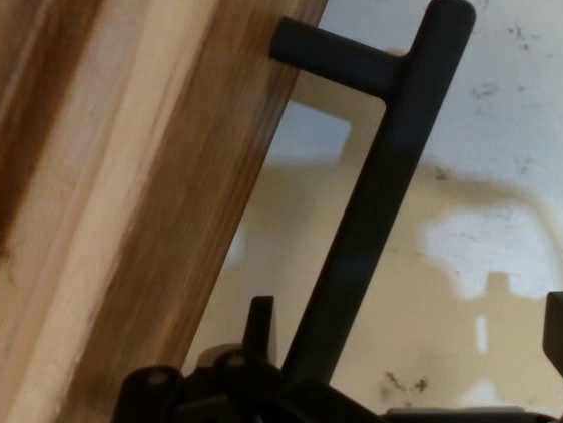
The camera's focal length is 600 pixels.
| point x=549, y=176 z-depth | 0.238 m |
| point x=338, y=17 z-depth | 0.257 m |
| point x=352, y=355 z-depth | 0.249 m |
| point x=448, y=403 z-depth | 0.242 m |
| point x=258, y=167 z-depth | 0.254 m |
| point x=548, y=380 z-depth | 0.235 m |
